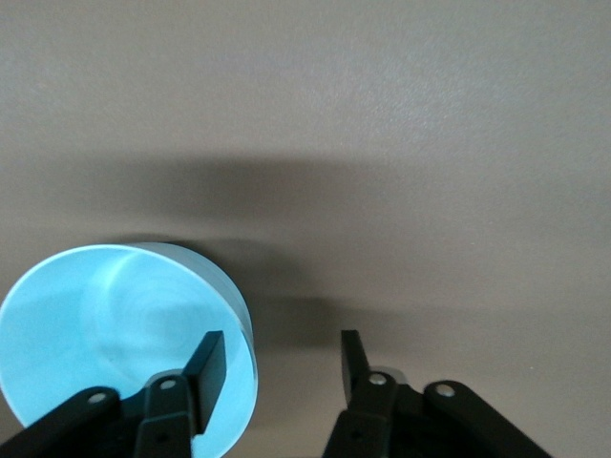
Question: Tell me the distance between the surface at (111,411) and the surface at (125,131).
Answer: ~13 centimetres

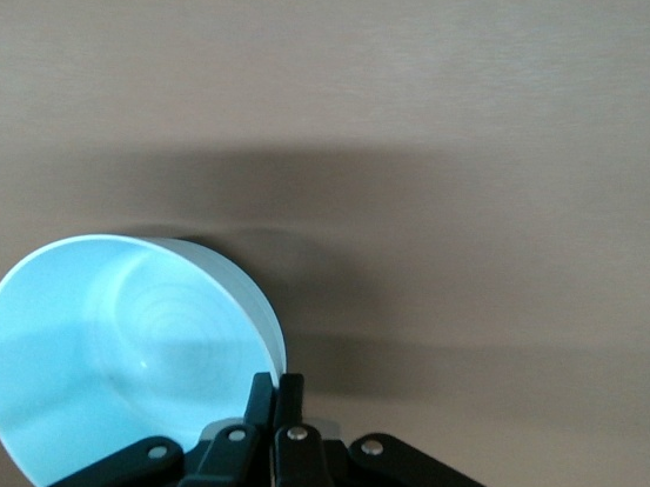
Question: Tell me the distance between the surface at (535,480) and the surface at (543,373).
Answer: ~5 centimetres

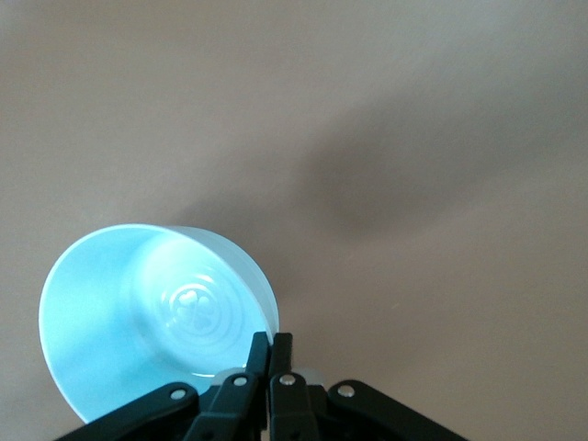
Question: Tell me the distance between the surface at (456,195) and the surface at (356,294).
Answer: ~12 centimetres

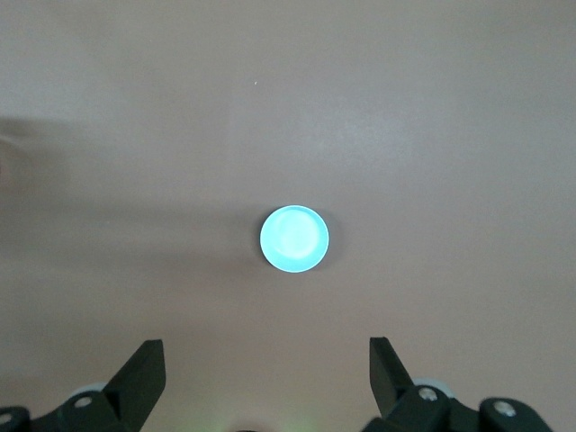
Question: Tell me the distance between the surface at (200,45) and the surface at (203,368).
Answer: ~61 centimetres

